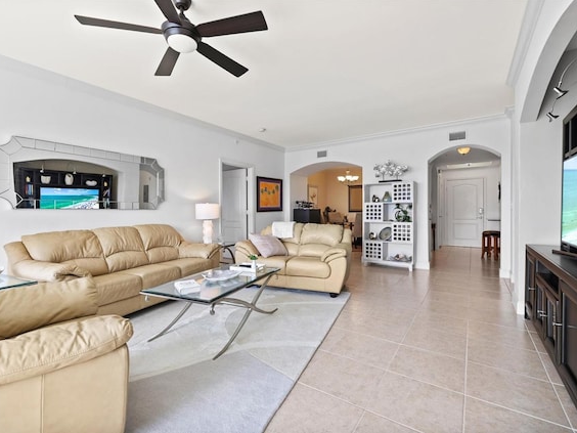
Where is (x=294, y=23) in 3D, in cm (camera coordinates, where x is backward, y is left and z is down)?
(-243, -4, -158)

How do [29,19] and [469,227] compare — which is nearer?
[29,19]

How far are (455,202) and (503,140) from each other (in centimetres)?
458

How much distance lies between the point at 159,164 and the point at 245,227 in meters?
2.39

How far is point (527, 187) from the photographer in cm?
321

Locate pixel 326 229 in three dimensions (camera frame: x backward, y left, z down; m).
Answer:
(-4.74, -0.60, 0.21)

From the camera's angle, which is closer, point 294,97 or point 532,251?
point 532,251

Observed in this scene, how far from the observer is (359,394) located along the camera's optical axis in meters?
1.87

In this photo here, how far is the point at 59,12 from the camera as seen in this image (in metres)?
2.29

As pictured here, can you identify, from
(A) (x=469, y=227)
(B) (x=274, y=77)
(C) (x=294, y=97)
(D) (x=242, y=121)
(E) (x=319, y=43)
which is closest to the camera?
(E) (x=319, y=43)

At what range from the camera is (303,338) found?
2.66m

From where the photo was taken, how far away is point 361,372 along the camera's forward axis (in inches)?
83.6

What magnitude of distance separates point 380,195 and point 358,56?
372 cm

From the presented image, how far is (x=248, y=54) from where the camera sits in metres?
2.92

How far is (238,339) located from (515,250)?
3.36 metres

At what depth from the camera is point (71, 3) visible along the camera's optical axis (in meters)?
2.19

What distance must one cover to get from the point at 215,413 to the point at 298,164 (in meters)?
6.06

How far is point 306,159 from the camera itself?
23.3ft

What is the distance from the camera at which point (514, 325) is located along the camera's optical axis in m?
2.94

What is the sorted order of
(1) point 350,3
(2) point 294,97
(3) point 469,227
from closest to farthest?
(1) point 350,3, (2) point 294,97, (3) point 469,227

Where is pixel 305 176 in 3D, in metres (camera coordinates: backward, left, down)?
(-7.96, -0.44, -1.07)

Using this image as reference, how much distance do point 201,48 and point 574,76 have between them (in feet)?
11.6

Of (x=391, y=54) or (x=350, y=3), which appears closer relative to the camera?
(x=350, y=3)
